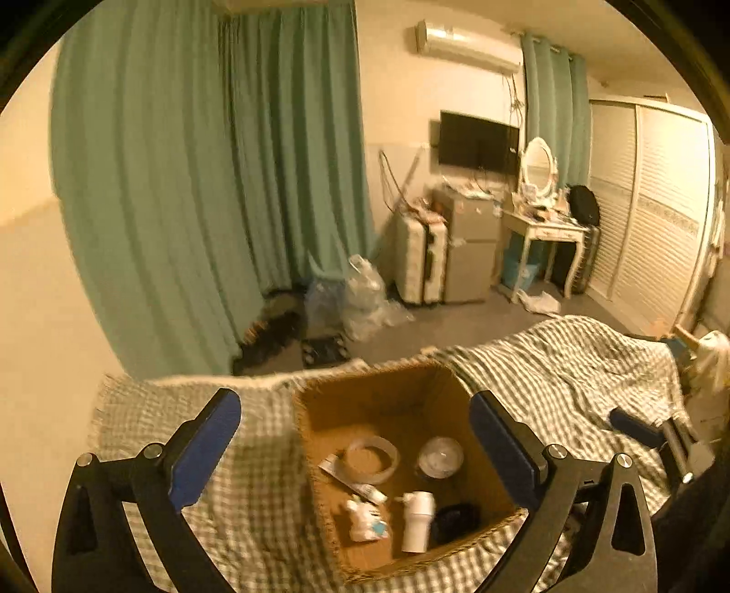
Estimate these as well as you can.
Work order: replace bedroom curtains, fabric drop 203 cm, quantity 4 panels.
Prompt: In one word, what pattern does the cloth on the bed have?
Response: Checked

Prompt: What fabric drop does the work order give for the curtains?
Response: 203 cm

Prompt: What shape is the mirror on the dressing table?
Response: The mirror is oval.

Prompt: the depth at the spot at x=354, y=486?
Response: 37.4 cm

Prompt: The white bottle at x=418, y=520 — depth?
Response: 31.1 cm

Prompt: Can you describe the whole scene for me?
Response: This is a bedroom with long green curtains, a wall-mounted TV, an air conditioner, a small fridge and a white dressing table. In the foreground, an open cardboard box holding a few small items sits on the bed, with two dark gripper fingers on either side of it.

